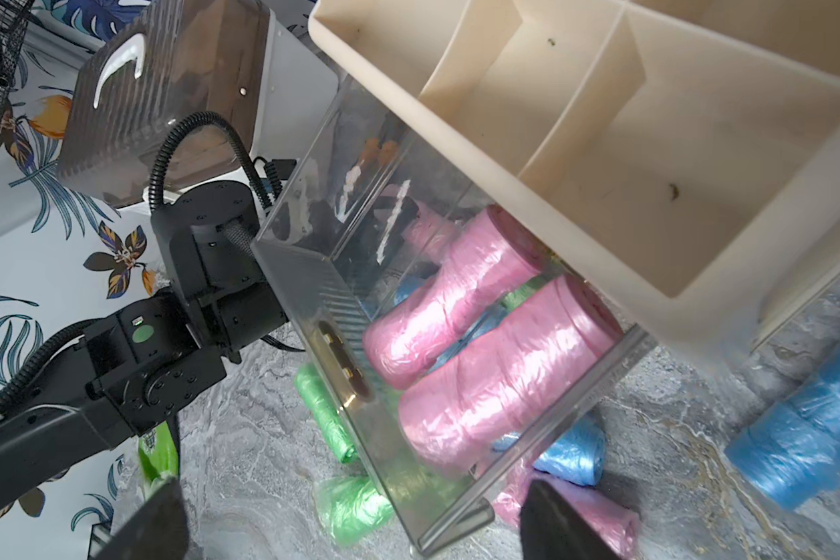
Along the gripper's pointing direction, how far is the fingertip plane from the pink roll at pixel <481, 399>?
0.081 m

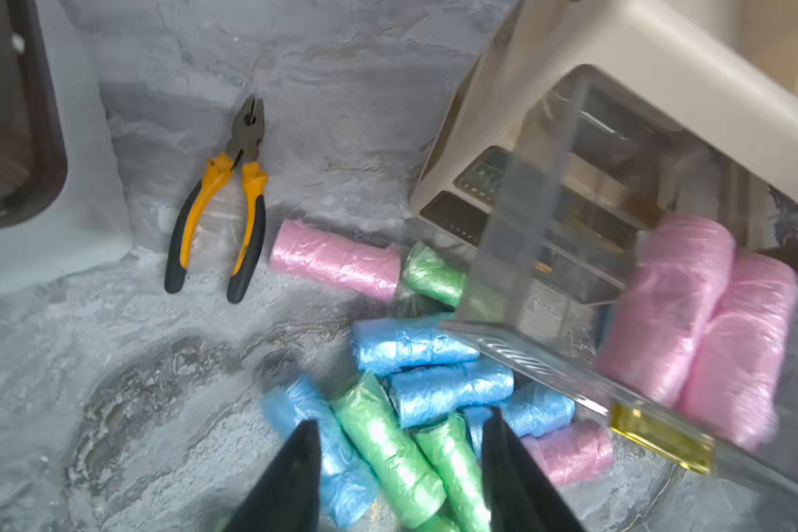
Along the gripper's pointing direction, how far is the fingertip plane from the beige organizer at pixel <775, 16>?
0.143 m

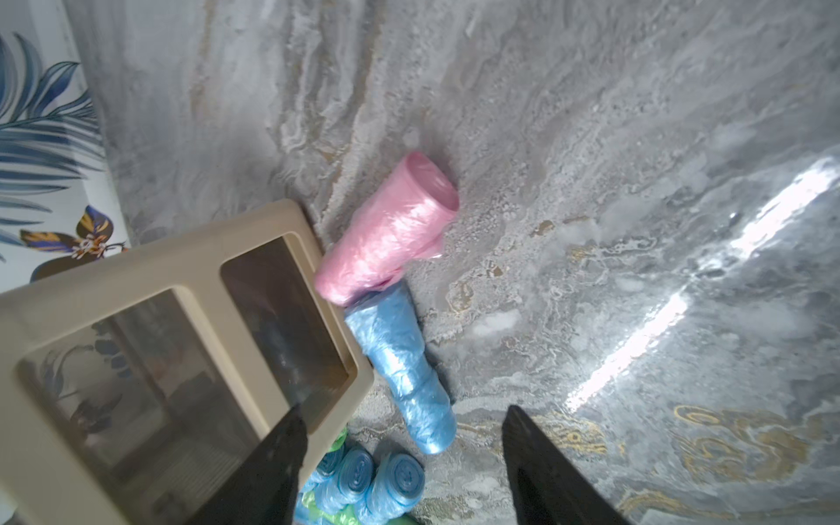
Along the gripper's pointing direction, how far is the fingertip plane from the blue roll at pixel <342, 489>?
0.101 m

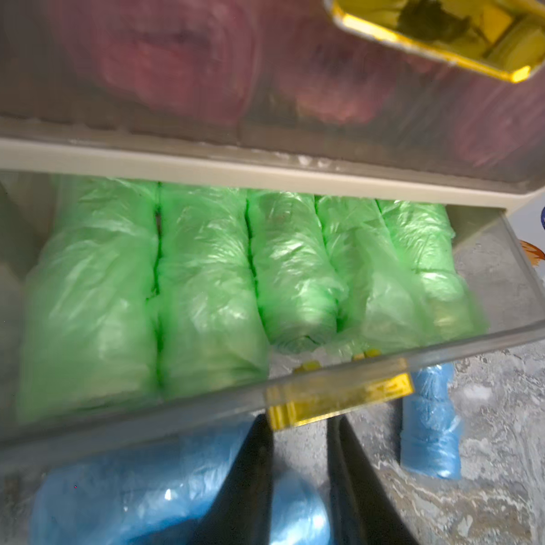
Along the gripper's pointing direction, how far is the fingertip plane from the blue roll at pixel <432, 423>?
0.078 m

